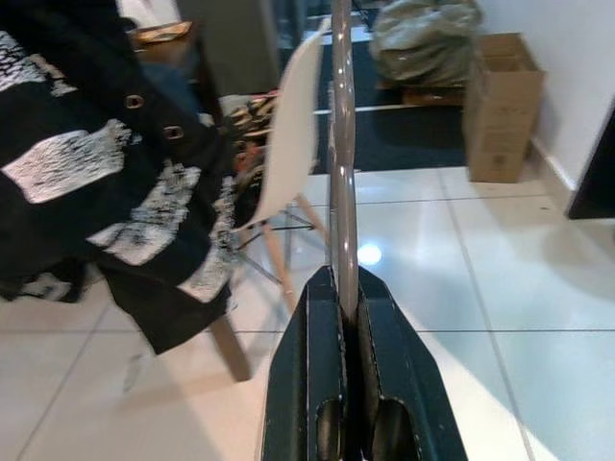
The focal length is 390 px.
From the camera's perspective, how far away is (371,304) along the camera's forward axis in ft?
0.264

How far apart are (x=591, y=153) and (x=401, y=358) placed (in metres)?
1.322

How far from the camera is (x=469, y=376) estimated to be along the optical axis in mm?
924

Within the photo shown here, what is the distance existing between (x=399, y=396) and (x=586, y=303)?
119.8 centimetres

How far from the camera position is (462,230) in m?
1.272

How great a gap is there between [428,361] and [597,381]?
41.85 inches

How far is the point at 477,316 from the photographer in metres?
1.035

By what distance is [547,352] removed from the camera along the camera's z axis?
937mm

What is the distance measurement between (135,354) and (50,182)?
89.8 cm

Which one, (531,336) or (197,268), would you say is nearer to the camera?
(197,268)

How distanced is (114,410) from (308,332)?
111.4cm

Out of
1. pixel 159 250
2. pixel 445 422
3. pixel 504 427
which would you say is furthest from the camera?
pixel 504 427

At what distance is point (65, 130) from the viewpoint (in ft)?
1.148

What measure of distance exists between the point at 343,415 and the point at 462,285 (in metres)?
1.150

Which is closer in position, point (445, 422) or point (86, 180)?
point (445, 422)

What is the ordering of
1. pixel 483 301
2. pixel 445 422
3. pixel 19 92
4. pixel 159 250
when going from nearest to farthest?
pixel 445 422 → pixel 19 92 → pixel 159 250 → pixel 483 301

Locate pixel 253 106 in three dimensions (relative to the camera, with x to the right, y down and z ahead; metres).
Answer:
(-0.100, -0.244, 0.794)

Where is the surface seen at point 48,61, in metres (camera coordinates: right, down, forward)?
(-0.236, -0.154, 0.370)

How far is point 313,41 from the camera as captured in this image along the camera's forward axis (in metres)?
0.668

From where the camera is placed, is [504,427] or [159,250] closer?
[159,250]

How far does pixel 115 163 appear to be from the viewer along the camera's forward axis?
387 mm

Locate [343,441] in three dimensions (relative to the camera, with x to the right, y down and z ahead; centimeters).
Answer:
(0.6, 3.4, 6.3)

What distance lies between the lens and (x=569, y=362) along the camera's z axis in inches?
35.91
